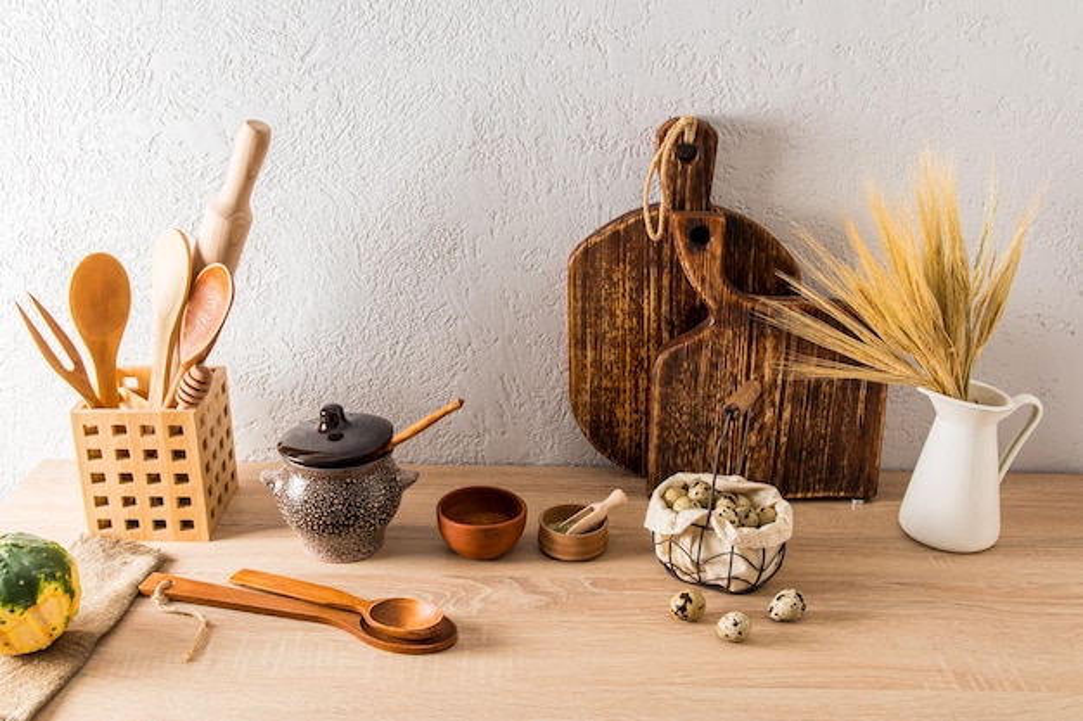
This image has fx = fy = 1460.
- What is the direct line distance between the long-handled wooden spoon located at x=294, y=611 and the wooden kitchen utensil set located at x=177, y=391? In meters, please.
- Approximately 0.25 m
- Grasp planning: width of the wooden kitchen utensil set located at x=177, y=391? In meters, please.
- Approximately 0.18 m
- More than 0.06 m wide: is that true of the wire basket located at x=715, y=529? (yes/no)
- Yes
